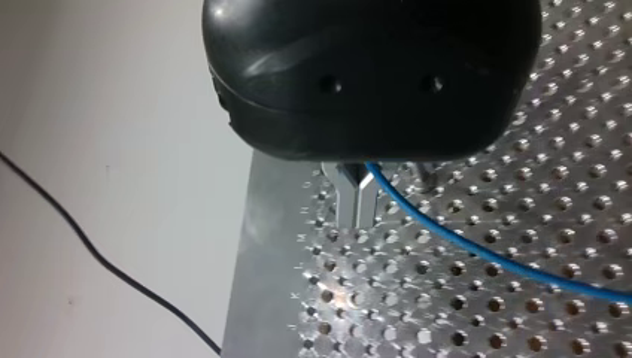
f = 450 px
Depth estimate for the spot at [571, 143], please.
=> Estimated at 279 millimetres.
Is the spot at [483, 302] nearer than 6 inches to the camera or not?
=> No
